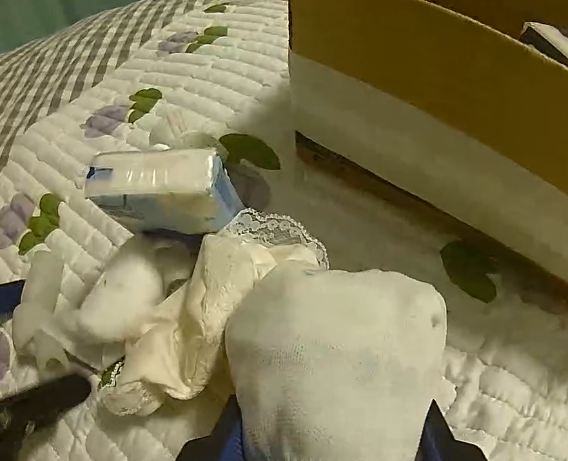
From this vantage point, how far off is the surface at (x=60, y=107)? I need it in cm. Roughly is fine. Approx. 31 cm
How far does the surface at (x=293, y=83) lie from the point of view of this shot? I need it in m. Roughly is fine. Approx. 0.18 m
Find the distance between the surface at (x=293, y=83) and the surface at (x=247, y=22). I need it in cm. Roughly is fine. Approx. 20 cm
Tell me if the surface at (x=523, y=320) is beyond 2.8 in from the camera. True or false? True
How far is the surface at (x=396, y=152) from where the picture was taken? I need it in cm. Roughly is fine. Approx. 16 cm
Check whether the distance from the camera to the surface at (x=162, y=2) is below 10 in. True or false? False
